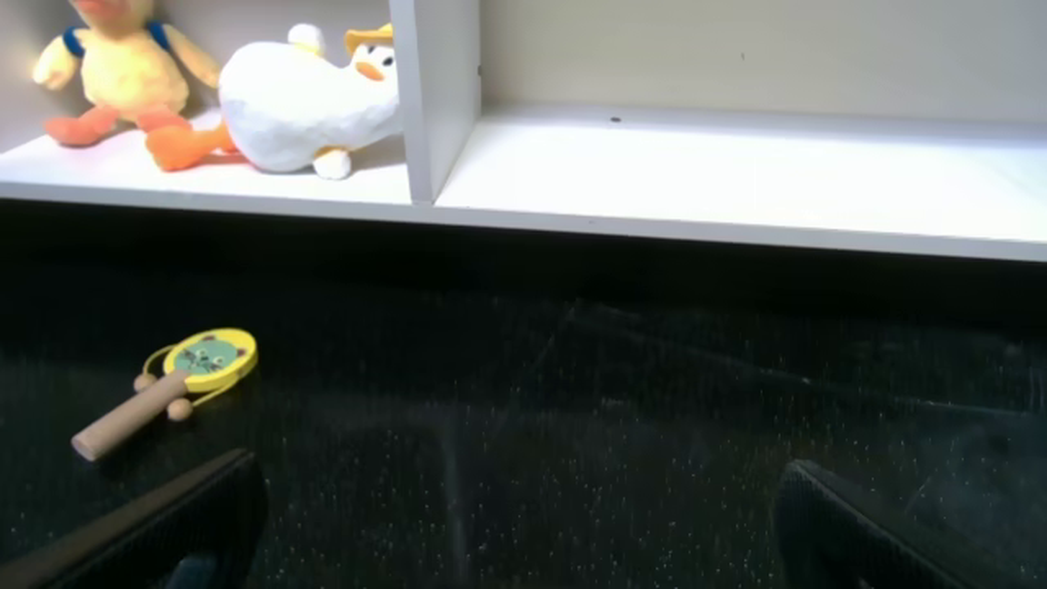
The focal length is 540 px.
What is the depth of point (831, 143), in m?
0.39
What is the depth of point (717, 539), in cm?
24.3
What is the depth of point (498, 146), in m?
0.38
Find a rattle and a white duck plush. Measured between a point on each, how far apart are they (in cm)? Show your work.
Rattle: at (213, 359), depth ≈ 31.8 cm
White duck plush: at (306, 108), depth ≈ 30.7 cm
Difference across the image ≈ 15.7 cm
Depth difference = 31.8 - 30.7 = 1.1 cm
Total distance = √(difference across the image² + depth difference²) = √(15.7² + 1.1²) = 15.7 cm
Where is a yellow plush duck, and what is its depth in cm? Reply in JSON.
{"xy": [125, 48], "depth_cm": 37.3}
